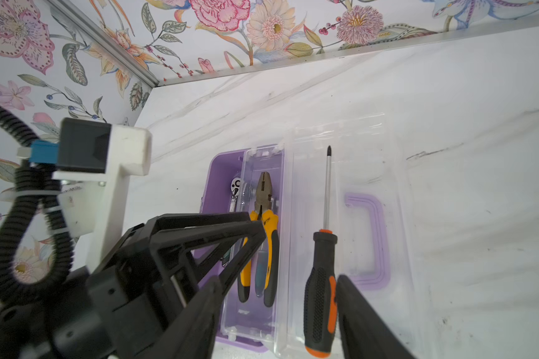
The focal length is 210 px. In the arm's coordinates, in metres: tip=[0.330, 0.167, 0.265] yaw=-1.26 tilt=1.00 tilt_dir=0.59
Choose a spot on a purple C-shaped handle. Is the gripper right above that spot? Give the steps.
Purple C-shaped handle: pixel (378, 238)
Going straight down, the gripper lands at: (325, 286)
Error right in the picture ~ 0.059 m
Error up in the picture ~ 0.058 m
Picture right, in the arm's axes = (cos(yaw), sin(yaw)) = (cos(-1.26), sin(-1.26)) = (0.306, -0.952)
Picture up, in the arm's axes = (-sin(yaw), cos(yaw)) = (0.952, 0.306)
Move = error right * picture right + error up * picture up = 0.059 * (0.306, -0.952) + 0.058 * (0.952, 0.306) = (0.073, -0.038) m
Target = tip + move = (0.330, 0.167) + (0.073, -0.038) = (0.403, 0.129) m
Length of the move = sqrt(0.073**2 + (-0.038)**2) = 0.082 m
Lined up (within 0.02 m)? 0.082 >= 0.02, so no
